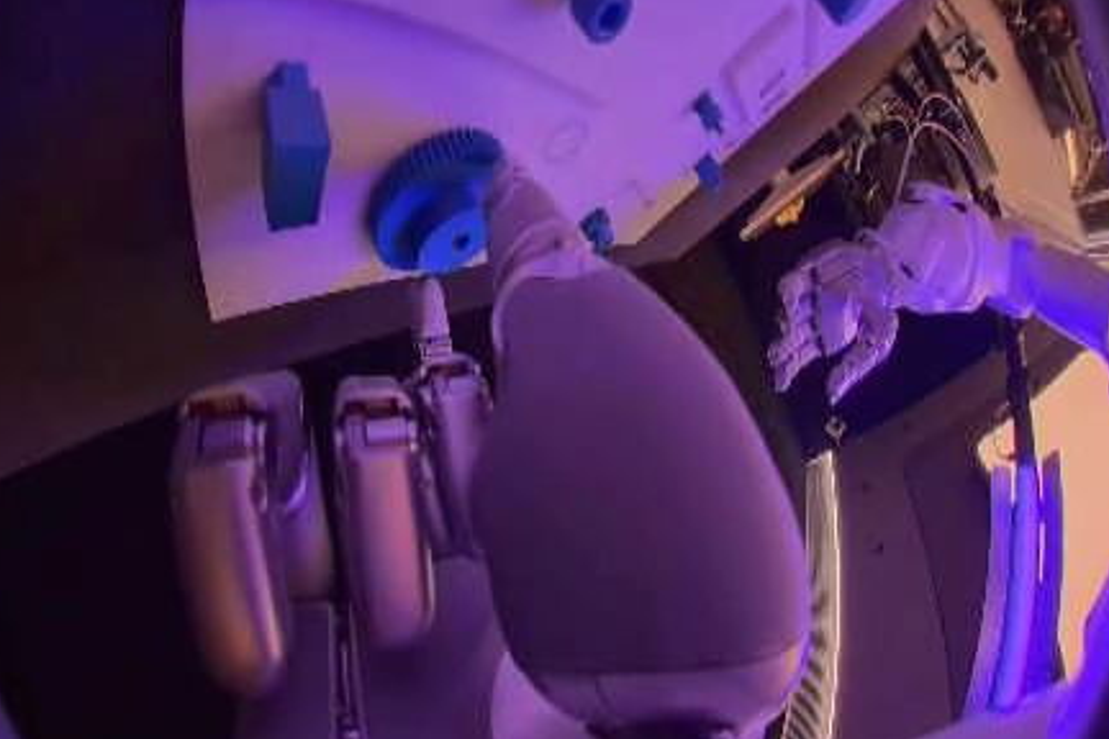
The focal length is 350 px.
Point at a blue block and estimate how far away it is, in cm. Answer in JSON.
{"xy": [296, 132], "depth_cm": 5.7}
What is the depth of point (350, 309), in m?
0.180
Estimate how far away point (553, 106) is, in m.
0.125
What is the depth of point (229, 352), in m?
0.137
